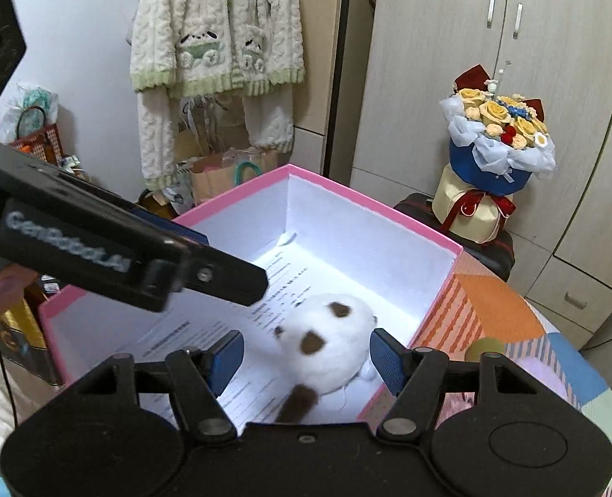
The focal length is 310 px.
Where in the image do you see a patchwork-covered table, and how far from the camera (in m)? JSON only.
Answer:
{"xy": [525, 322], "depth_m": 0.344}

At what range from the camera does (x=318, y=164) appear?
47.49 inches

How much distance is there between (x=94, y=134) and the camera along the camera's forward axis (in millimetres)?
1111

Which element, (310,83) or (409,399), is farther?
(310,83)

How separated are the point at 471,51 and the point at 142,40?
0.848 metres

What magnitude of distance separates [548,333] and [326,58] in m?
1.024

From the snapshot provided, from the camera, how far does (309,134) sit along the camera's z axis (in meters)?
1.158

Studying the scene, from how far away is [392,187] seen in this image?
95.8 cm

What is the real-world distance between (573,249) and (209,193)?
47.46 inches

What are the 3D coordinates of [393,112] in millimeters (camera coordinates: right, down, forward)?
(252, -395, 825)

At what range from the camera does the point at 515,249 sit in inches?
31.79

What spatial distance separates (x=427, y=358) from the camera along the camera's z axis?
8.8cm

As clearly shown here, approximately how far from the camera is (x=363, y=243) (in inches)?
12.72

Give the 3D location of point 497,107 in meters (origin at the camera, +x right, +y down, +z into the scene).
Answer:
(0.369, -0.279, 0.482)

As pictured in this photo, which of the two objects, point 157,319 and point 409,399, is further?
point 157,319

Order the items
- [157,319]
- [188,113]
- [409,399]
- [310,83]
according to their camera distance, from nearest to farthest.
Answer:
[409,399], [157,319], [310,83], [188,113]

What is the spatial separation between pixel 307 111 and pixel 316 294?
3.133ft

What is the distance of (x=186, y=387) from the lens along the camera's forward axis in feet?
0.232
